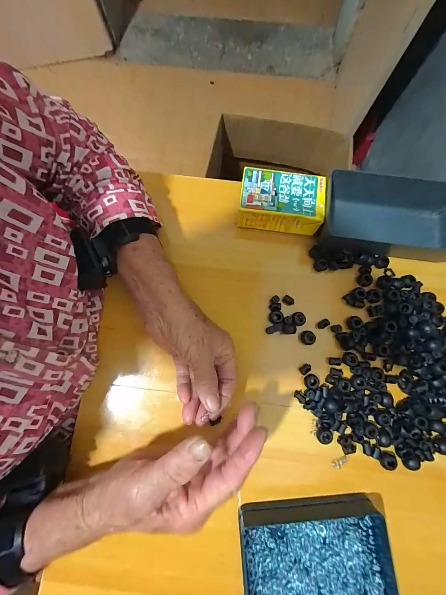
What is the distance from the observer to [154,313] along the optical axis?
24.5 centimetres

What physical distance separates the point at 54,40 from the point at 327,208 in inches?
51.92

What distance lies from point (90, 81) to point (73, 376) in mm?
1399

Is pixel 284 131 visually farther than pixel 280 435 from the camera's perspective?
Yes

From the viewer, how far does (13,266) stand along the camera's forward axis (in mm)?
202

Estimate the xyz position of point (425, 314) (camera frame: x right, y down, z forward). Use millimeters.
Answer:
(247, 20, 298)

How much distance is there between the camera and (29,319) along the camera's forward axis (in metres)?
0.20

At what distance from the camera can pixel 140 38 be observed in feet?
3.26

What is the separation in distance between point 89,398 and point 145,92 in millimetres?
1327

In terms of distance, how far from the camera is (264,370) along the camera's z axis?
0.31 m

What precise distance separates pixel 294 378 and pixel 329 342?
0.07 m

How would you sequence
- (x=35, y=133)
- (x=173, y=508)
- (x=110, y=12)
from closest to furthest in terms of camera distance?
(x=173, y=508)
(x=35, y=133)
(x=110, y=12)

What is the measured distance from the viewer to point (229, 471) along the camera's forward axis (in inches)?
7.51

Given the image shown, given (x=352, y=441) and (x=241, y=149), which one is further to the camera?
(x=241, y=149)

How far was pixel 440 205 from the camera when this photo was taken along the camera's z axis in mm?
327

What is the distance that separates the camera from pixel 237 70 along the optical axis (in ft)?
3.56

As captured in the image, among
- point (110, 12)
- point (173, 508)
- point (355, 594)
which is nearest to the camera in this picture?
point (173, 508)

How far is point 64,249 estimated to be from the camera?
0.23m

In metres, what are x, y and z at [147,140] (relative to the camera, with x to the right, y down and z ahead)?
(-0.395, -0.822, 1.276)

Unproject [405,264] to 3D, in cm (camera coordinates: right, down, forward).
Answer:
(24.7, -4.5, 33.0)

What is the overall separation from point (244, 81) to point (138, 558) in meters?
1.52

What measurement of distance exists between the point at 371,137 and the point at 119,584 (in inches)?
48.94

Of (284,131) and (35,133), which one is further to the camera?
(284,131)
